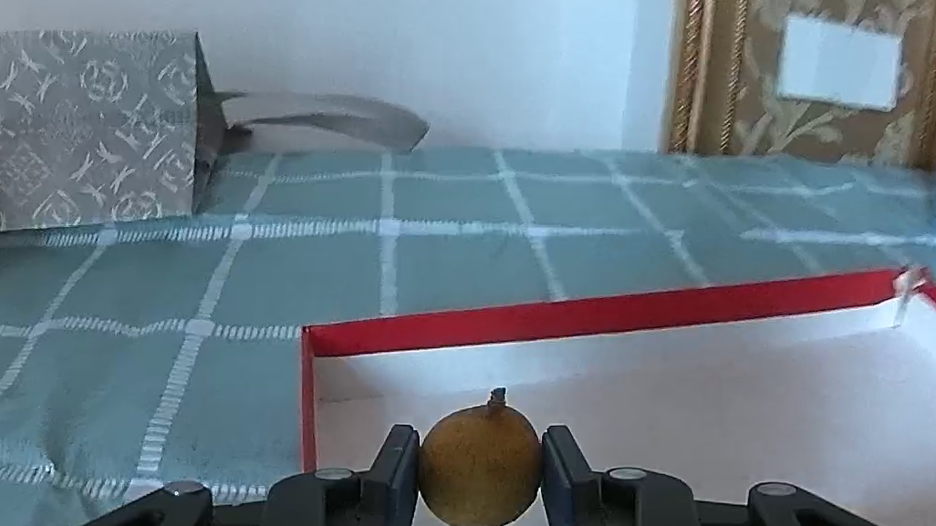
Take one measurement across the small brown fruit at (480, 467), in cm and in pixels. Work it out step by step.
Actual size ~ 2.7 cm
Opposite edges: (450, 413), (512, 523)
Apparent size = sqrt((512 - 450)**2 + (523 - 413)**2) = 126 px
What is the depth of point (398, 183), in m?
0.486
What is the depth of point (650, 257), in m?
0.408
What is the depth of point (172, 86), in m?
0.380
